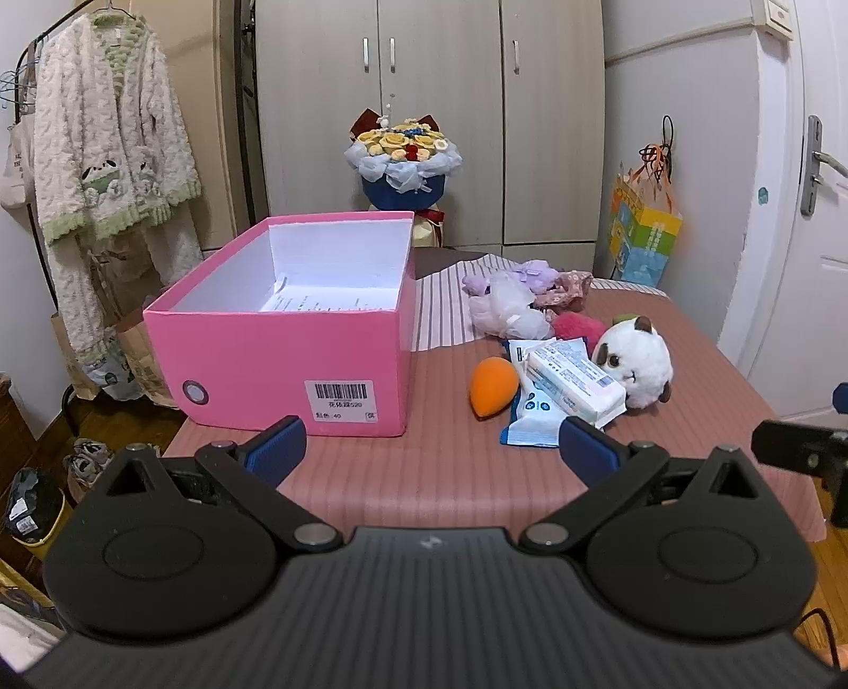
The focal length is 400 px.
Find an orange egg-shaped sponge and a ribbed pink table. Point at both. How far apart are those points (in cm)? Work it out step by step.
Orange egg-shaped sponge: pixel (493, 384), depth ~ 31.0 cm
Ribbed pink table: pixel (450, 476), depth ~ 26.2 cm
Difference in the image plane ~ 6.9 cm
Depth difference = 31.0 - 26.2 = 4.8 cm
Distance = sqrt(difference in the image plane**2 + depth difference**2) = sqrt(6.9**2 + 4.8**2) = 8.4 cm
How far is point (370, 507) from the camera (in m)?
0.238
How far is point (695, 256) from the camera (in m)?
0.745
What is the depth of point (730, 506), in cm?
5.5
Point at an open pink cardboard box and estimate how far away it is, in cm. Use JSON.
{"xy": [275, 366], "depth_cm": 26.2}
